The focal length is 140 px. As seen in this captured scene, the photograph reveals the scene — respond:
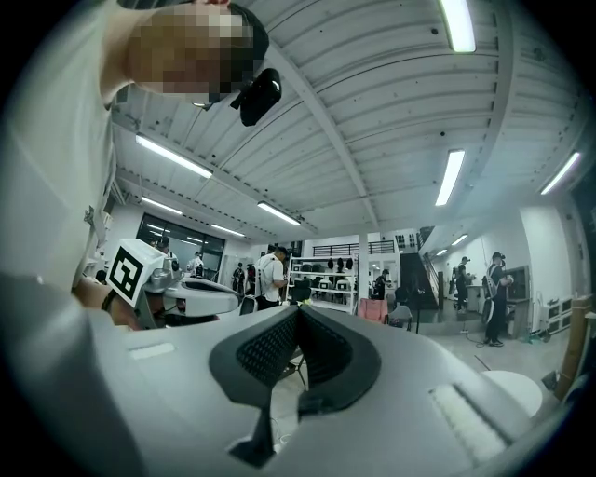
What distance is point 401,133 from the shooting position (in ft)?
4.045

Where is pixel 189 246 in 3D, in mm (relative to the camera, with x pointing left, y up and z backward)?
(4720, -435, -5145)

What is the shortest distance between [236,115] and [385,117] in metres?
1.694

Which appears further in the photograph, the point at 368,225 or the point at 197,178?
the point at 368,225

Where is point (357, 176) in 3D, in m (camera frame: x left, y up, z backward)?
(-0.839, 0.869, -1.872)

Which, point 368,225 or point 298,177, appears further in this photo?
point 368,225

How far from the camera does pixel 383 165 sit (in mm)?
1788

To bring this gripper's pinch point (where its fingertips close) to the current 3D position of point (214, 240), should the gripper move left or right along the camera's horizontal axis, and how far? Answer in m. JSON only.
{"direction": "left", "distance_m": 3.768}

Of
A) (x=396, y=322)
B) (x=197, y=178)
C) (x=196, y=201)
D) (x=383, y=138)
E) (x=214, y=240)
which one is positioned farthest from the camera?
(x=214, y=240)

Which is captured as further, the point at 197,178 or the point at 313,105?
the point at 197,178

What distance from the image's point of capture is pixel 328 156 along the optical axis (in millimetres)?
1842

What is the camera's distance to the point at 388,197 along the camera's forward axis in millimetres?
2495

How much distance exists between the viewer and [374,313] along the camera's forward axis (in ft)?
8.989

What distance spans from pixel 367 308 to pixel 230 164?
13.485 ft

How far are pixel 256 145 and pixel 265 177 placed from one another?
71.2 centimetres

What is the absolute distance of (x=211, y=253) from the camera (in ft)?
18.433

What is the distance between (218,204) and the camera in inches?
141.66

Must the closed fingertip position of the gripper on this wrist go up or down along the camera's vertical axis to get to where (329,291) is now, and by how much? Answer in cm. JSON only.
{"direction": "down", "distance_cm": 129.2}

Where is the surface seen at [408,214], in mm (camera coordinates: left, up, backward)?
(-2746, 544, -3013)

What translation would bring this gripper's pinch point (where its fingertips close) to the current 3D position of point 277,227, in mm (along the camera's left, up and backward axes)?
(766, 361, -4920)

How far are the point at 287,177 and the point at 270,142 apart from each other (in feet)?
2.499

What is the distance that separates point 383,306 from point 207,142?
457.0cm

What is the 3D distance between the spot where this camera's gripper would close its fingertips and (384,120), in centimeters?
194.2

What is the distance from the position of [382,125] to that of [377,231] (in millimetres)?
2946

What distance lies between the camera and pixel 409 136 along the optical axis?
1232 millimetres

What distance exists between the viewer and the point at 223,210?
3.942m

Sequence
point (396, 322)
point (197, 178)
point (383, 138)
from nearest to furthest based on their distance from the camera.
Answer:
point (383, 138), point (396, 322), point (197, 178)
